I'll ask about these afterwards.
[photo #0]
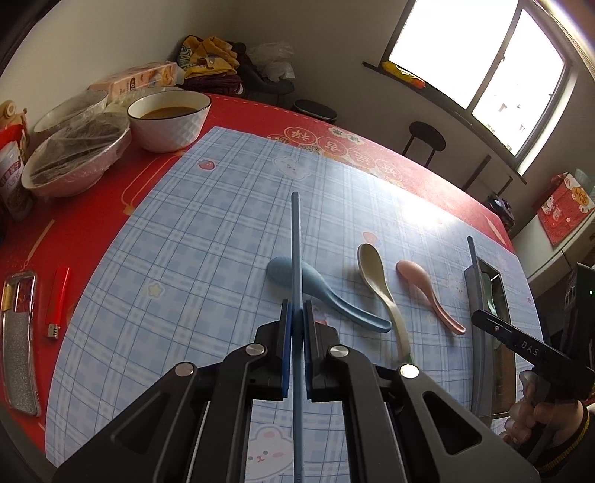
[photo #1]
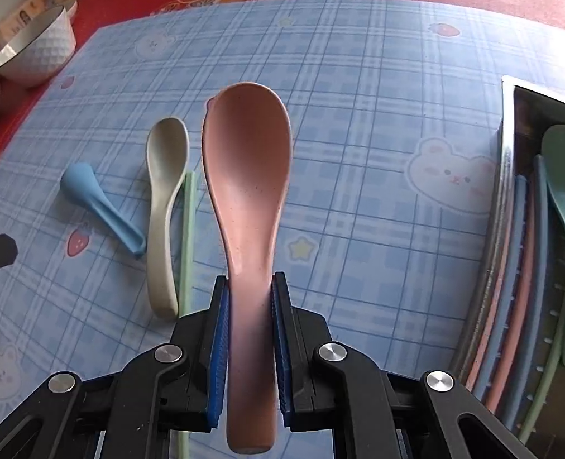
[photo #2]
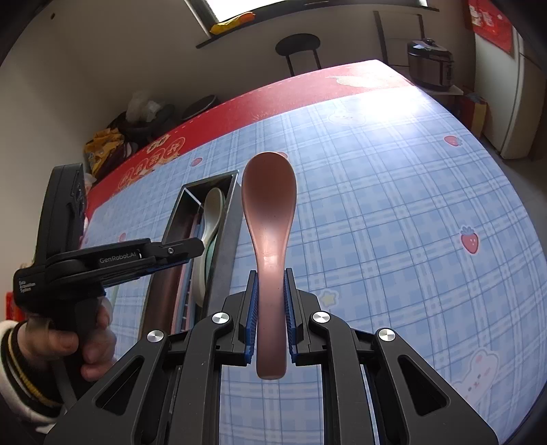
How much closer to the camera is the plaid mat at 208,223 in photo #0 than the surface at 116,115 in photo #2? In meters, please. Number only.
0.791
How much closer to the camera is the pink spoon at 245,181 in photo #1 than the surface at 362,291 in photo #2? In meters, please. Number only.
0.033
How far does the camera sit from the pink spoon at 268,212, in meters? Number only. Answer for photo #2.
0.135
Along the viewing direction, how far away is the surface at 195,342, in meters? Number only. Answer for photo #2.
0.060
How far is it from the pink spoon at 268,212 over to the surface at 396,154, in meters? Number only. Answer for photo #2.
0.202
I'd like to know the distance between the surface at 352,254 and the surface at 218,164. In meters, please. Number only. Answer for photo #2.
0.269
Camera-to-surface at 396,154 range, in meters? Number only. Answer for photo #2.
0.223
